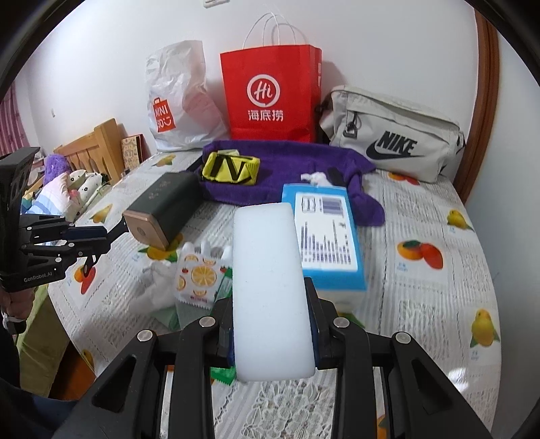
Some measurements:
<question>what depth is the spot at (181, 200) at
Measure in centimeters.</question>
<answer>29.5 centimeters.</answer>
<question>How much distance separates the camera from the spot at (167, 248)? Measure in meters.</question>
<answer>0.282 meters.</answer>
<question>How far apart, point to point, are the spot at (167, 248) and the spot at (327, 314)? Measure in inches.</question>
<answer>10.7 inches.</answer>
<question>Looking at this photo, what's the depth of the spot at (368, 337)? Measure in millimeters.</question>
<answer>66 millimeters.</answer>
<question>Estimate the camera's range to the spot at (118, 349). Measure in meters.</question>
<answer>0.166 meters.</answer>
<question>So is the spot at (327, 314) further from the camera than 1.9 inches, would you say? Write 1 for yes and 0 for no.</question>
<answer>1</answer>
